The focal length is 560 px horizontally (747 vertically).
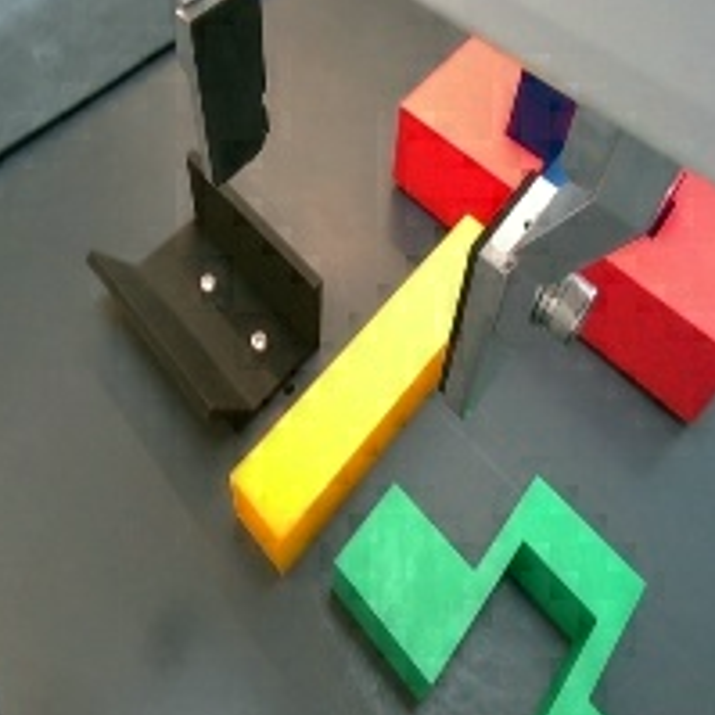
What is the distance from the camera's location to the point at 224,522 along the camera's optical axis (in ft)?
0.994

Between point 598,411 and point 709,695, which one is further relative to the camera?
point 598,411

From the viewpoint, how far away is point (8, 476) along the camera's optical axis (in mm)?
305

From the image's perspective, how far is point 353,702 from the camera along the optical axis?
0.883 ft

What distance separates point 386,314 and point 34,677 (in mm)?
233

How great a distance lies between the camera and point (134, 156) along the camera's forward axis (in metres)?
0.427

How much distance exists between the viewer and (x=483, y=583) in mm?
269

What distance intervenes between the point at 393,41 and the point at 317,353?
27.0cm

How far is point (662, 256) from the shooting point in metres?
0.337

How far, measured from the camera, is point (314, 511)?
28.1 cm

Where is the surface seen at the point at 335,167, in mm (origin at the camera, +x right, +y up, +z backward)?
(-17, 110, -435)

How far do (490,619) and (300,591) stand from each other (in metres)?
0.099

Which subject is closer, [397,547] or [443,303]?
[397,547]

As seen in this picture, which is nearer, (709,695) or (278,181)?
(709,695)

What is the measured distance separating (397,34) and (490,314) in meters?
0.450

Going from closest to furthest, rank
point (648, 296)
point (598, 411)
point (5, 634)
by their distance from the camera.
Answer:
point (5, 634)
point (648, 296)
point (598, 411)

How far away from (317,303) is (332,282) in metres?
0.061

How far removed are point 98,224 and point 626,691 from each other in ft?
1.281

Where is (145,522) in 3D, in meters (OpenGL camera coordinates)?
(-0.117, -0.069, -0.299)

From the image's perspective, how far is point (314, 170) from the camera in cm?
43.1

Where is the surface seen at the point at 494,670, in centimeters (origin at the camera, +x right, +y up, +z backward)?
(6.7, -11.7, -28.1)

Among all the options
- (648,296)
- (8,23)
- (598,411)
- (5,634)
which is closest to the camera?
(5,634)

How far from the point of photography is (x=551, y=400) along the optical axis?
0.354 m
